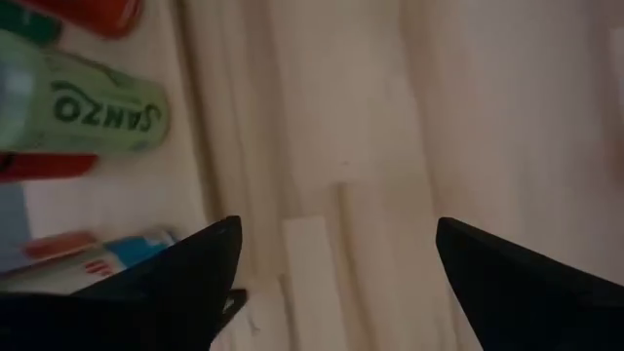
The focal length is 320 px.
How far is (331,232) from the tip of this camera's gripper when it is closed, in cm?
17.7

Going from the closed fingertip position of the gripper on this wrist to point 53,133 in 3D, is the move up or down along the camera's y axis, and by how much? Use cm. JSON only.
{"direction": "up", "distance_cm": 4.5}

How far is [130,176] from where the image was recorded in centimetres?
27.6

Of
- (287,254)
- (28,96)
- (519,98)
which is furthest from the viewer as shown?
(287,254)

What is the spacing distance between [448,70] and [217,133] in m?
0.212

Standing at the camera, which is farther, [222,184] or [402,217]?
[222,184]

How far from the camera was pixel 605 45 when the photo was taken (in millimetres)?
230

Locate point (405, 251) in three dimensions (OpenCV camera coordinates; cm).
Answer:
(7.8, 6.2, 27.0)

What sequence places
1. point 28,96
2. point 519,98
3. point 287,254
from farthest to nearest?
point 287,254 > point 519,98 > point 28,96

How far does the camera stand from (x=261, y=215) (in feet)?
0.979

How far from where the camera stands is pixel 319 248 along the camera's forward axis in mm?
287

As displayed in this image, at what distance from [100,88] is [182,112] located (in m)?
0.067

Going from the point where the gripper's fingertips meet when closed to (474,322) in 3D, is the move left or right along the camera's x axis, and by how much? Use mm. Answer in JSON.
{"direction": "right", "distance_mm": 35}

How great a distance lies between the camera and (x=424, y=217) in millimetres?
265

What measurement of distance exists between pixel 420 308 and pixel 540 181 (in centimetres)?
14.1

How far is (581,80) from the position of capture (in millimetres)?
234

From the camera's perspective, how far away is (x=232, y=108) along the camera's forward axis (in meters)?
0.300

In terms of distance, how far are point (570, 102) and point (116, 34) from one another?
1.206 ft

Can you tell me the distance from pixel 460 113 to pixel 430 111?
0.077 feet

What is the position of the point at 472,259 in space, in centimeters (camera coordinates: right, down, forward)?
(4.4, 2.2, 8.7)

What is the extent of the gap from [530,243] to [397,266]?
106 mm

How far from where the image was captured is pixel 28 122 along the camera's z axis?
163mm

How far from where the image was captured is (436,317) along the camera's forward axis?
267 millimetres

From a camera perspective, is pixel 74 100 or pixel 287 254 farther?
pixel 287 254

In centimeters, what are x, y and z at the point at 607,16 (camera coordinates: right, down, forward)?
(21.4, -11.8, 22.8)

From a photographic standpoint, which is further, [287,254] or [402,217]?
[287,254]

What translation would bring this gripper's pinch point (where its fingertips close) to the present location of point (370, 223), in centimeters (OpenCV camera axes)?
(4.0, 2.0, 16.6)
